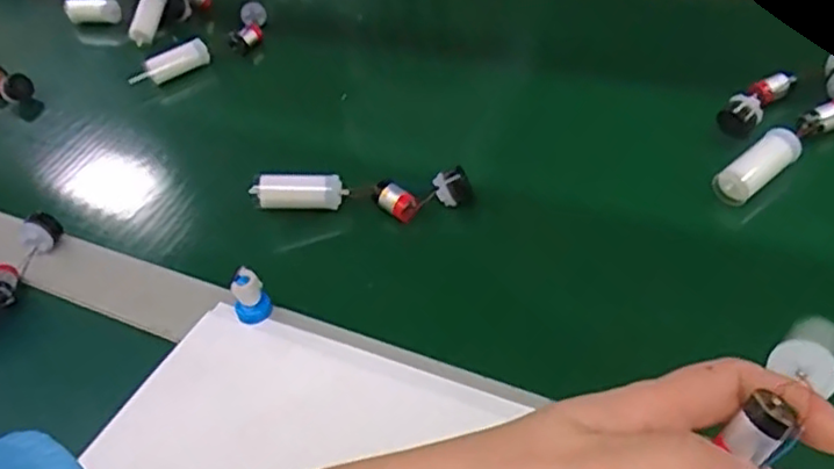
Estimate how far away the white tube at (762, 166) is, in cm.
41.5
